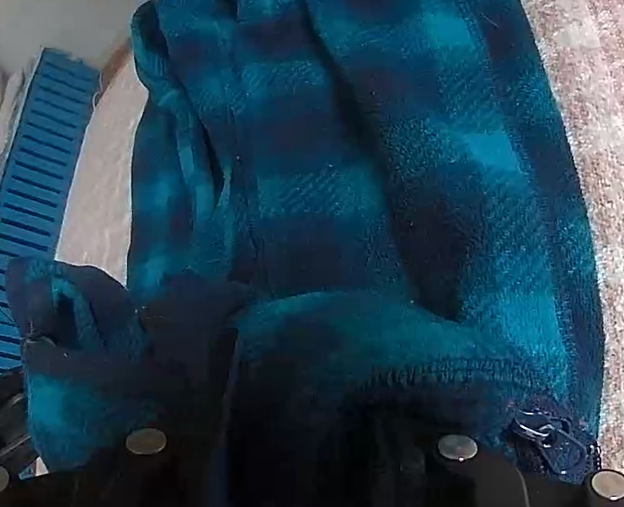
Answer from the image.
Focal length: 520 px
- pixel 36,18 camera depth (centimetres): 169.5
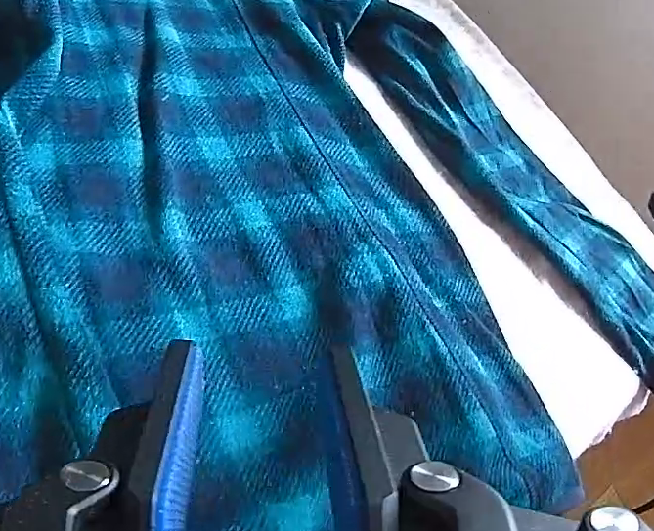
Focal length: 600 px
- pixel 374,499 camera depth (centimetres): 8.0
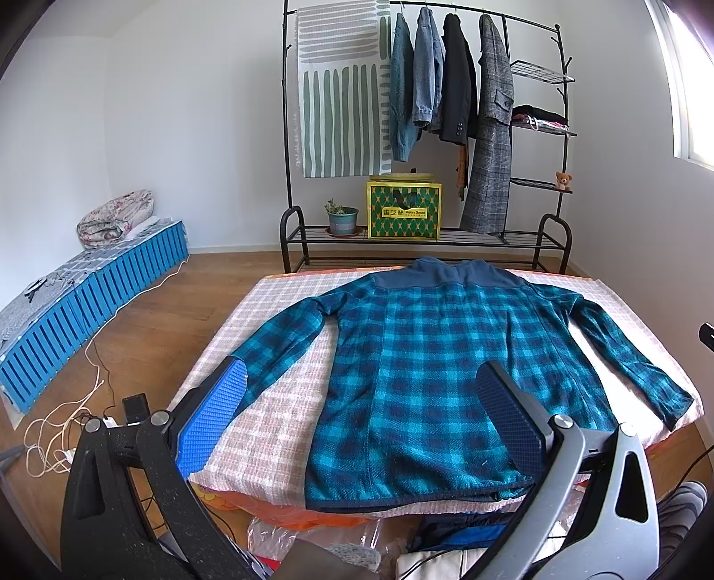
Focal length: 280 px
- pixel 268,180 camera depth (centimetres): 159.8
